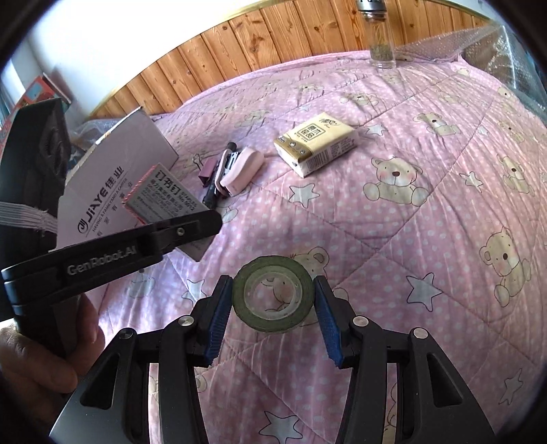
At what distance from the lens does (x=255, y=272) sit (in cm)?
12.3

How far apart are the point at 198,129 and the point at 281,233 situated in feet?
1.116

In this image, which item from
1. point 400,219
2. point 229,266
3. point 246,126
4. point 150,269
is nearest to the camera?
point 400,219

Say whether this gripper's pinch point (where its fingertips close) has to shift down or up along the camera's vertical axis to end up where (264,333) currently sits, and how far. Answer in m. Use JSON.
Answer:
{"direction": "down", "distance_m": 0.037}

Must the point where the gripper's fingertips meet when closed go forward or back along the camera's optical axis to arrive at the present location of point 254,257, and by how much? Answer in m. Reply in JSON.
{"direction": "forward", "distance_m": 0.040}

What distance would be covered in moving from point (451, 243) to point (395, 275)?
55mm

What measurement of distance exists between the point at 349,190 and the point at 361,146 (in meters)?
0.066

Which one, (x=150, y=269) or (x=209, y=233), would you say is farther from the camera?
(x=150, y=269)

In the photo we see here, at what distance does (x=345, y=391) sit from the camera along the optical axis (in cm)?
9.0

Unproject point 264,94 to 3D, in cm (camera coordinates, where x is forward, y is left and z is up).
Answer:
(38.3, 1.4, 27.9)

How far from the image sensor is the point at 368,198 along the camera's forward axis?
0.162 meters

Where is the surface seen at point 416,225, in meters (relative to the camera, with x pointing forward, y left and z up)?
(0.134, -0.111, 0.001)

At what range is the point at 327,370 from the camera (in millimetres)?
103

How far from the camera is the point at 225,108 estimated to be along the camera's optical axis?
412 mm

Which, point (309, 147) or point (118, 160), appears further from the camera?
point (118, 160)

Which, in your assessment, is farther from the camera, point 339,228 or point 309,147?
point 309,147

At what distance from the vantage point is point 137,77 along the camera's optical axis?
0.495 metres

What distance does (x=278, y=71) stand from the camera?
0.475 m

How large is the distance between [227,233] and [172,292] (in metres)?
0.078

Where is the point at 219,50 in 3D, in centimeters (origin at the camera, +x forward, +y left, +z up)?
(44.0, 14.9, 51.4)

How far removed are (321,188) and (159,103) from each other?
0.746 metres

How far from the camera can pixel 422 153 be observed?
6.56 inches

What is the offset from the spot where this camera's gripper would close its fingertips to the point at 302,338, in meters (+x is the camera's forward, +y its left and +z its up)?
(-0.008, -0.019, -0.036)

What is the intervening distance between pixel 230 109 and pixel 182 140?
0.121 meters

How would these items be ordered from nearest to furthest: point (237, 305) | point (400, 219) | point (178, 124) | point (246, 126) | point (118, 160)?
point (237, 305) → point (400, 219) → point (118, 160) → point (246, 126) → point (178, 124)

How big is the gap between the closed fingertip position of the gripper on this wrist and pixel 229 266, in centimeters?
5.6

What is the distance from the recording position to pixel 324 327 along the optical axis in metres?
0.088
